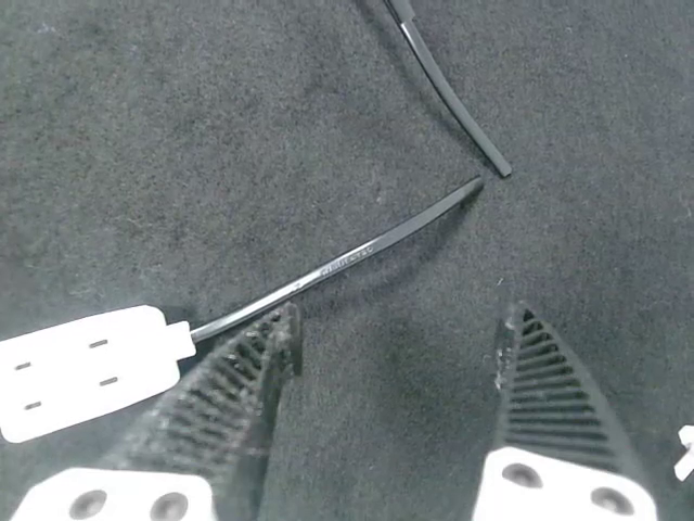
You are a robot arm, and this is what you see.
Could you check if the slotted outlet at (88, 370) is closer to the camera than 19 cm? Yes
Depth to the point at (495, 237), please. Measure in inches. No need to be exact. Approx. 8 in
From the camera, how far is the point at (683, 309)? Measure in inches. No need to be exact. Approx. 8 in
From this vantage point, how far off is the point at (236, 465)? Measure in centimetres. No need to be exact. Approx. 9 cm
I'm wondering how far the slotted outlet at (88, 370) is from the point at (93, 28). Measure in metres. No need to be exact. Approx. 0.13 m
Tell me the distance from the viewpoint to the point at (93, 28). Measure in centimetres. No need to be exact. Approx. 19 cm
